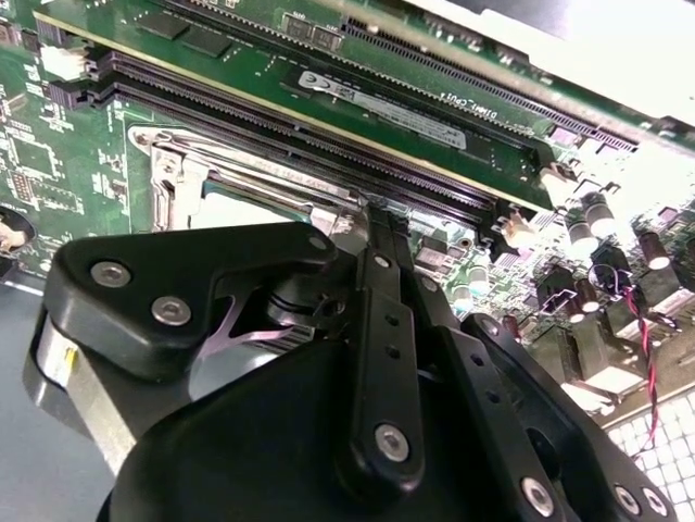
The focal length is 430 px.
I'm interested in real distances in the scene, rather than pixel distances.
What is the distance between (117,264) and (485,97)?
0.106m

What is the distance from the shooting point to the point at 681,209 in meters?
0.141

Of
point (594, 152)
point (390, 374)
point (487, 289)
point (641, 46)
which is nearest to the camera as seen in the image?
point (641, 46)

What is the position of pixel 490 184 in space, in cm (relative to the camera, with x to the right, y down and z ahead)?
(3.7, -1.9, 11.0)

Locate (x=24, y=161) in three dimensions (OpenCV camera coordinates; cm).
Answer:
(-13.1, -4.0, 17.3)

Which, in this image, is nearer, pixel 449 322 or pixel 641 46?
pixel 641 46

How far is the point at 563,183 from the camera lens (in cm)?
12.0

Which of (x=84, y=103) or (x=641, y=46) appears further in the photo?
(x=84, y=103)

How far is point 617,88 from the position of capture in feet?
0.172

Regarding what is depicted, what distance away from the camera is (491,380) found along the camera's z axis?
8.6 centimetres

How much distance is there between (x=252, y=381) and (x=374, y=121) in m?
0.073

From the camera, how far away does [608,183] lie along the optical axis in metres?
0.139

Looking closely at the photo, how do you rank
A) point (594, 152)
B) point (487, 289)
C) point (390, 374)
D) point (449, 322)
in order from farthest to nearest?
point (487, 289), point (594, 152), point (449, 322), point (390, 374)

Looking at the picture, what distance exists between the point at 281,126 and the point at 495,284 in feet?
0.349

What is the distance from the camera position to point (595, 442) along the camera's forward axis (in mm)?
87

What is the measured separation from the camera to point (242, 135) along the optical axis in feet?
0.474

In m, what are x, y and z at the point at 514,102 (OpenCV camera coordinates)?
(0.046, -0.042, 0.117)

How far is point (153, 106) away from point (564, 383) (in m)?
0.183

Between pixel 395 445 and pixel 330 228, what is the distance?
0.360ft

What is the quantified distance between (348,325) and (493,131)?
7.6cm

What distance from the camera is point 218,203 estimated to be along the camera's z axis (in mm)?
162

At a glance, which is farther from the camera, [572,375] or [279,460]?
[572,375]

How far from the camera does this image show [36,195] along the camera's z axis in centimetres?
18.7
